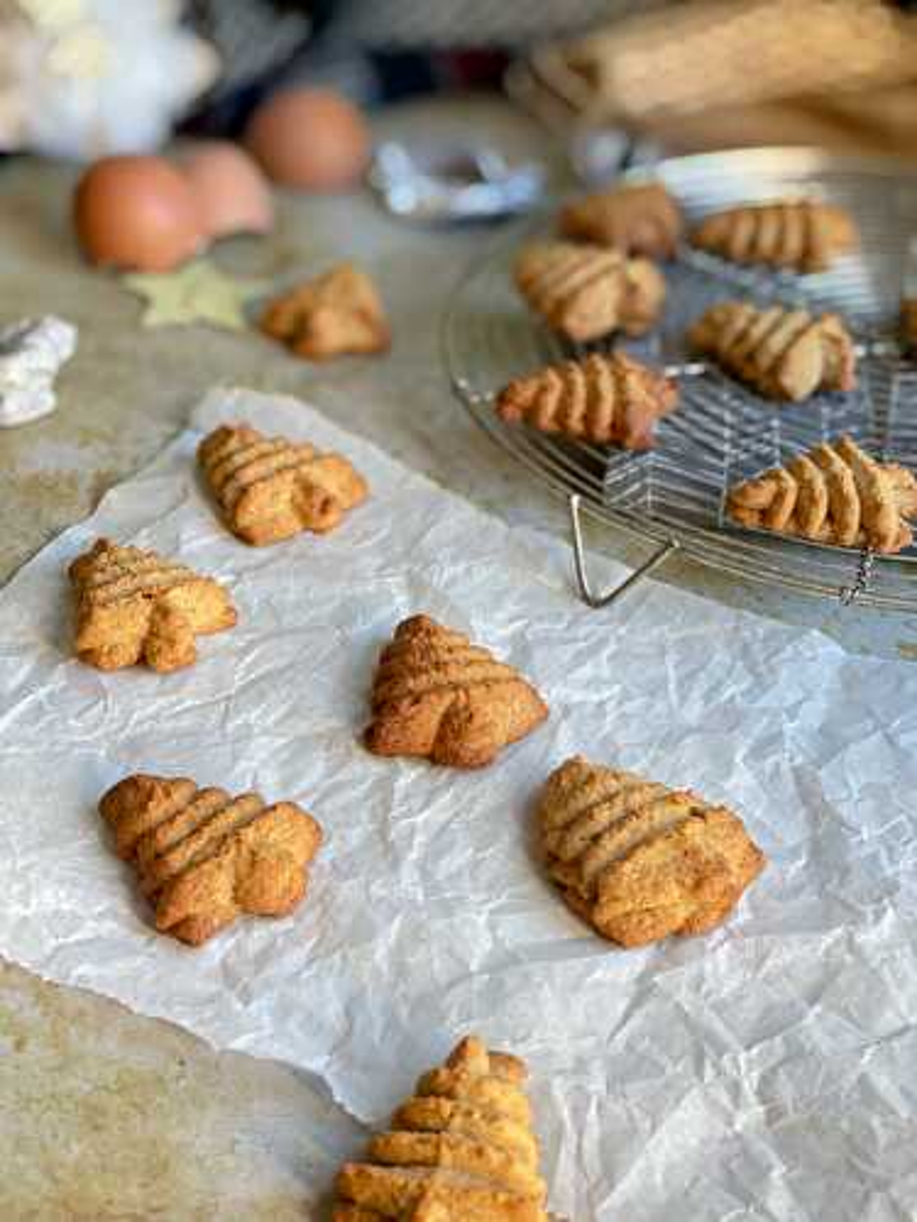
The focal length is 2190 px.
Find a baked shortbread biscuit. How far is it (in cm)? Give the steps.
Location: (209, 851)
Endpoints: (103, 817), (306, 881)
Size in pixels = √((306 − 103)² + (881 − 817)²) = 213 px
Physical size ≈ 6.1 cm
Distance = focal length × physical size ÷ size in pixels = 2190 × 6.1 ÷ 213 = 62.7 cm
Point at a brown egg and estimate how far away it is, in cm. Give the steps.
Location: (135, 213)
Endpoints: (77, 189), (201, 243)
Size in pixels = √((201 − 77)² + (243 − 189)²) = 135 px
Physical size ≈ 5.2 cm
Distance = focal length × physical size ÷ size in pixels = 2190 × 5.2 ÷ 135 = 84.4 cm
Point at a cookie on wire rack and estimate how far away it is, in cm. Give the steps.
Location: (778, 348)
Endpoints: (690, 328), (854, 367)
Size in pixels = √((854 − 690)² + (367 − 328)²) = 169 px
Physical size ≈ 5.9 cm
Distance = focal length × physical size ÷ size in pixels = 2190 × 5.9 ÷ 169 = 76.5 cm
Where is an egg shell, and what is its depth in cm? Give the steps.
Location: (309, 140)
Endpoints: (250, 123), (368, 155)
Size in pixels = √((368 − 250)² + (155 − 123)²) = 122 px
Physical size ≈ 5.1 cm
Distance = focal length × physical size ÷ size in pixels = 2190 × 5.1 ÷ 122 = 91.5 cm
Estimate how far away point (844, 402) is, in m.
0.77
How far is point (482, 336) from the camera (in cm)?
82.1
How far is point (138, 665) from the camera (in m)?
0.68
